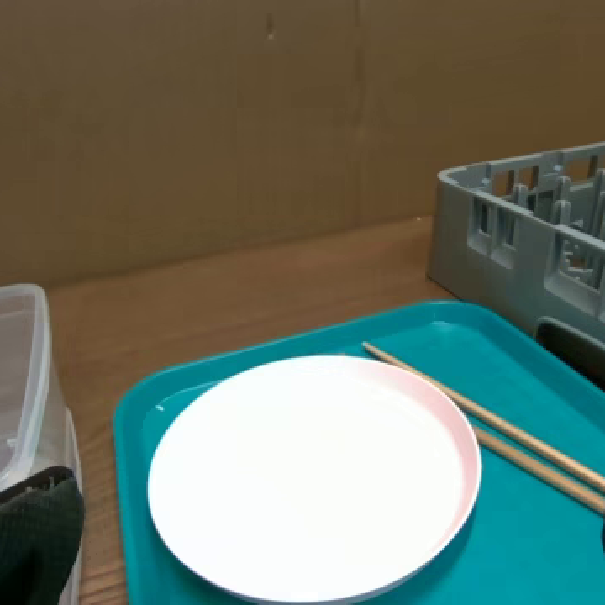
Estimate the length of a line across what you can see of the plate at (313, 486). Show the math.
True size ≈ 17.9 cm
Opposite edges: (148, 479), (478, 479)
Size in pixels = 478 − 148 = 330 px
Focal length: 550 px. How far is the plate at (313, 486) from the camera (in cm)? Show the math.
Distance from the camera = focal length × true size ÷ size in pixels = 550 × 17.9 ÷ 330 = 29.8 cm
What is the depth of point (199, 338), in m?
0.468
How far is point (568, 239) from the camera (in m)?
0.384
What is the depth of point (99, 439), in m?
0.363
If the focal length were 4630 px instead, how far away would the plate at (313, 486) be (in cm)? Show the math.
Distance from the camera = focal length × true size ÷ size in pixels = 4630 × 17.9 ÷ 330 = 251.1 cm
